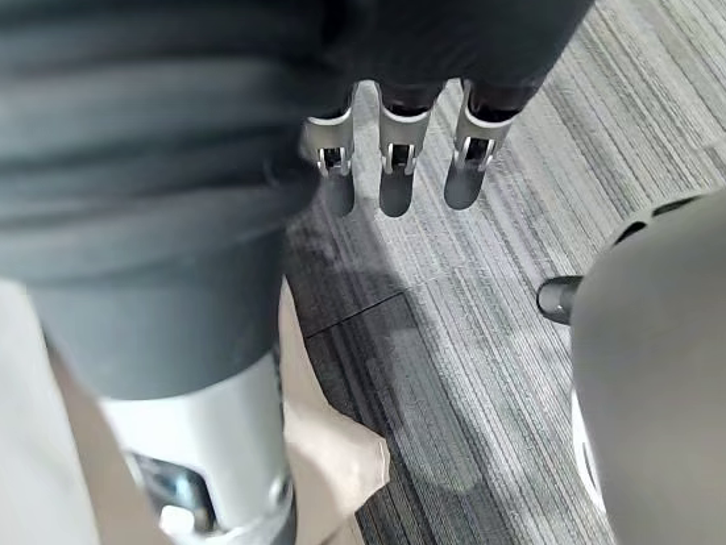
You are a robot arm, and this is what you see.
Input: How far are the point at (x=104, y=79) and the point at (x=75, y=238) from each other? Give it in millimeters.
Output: 19 millimetres
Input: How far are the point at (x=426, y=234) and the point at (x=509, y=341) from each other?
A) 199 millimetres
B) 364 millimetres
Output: A)
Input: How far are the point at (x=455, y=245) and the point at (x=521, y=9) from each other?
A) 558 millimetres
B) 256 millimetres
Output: A)
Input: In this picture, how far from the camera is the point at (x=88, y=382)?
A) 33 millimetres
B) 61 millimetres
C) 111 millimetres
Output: B)
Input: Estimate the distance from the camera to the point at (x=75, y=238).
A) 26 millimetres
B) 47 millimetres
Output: B)
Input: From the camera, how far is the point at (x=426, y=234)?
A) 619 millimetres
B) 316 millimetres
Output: A)
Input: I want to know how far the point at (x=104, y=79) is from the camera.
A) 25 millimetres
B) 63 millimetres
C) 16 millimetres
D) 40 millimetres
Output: D)
